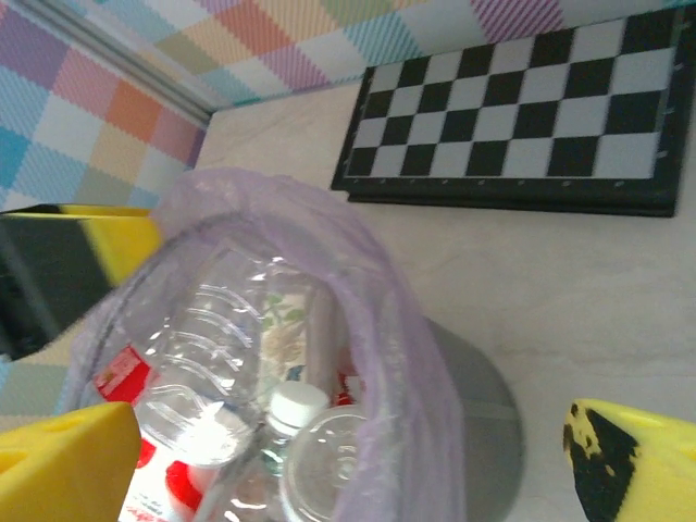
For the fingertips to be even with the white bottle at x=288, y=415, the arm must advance 10 cm.
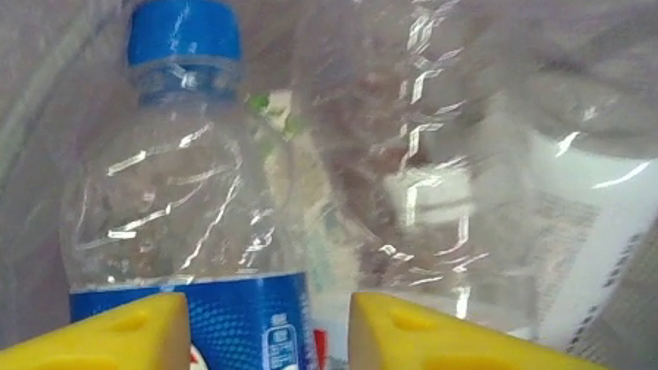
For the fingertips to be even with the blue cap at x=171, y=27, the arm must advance 7 cm.
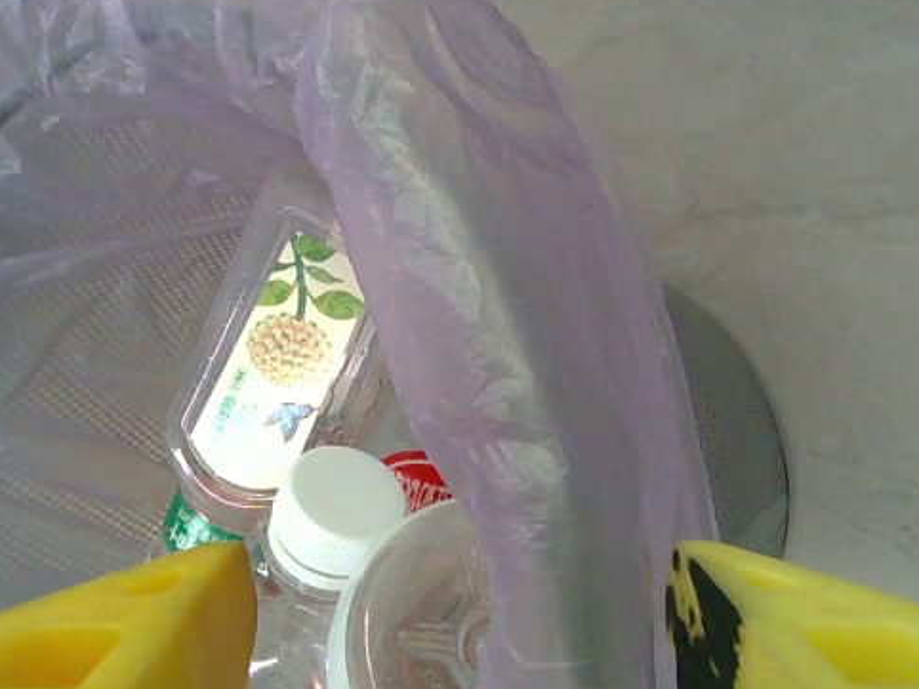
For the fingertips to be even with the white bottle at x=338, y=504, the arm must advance 7 cm.
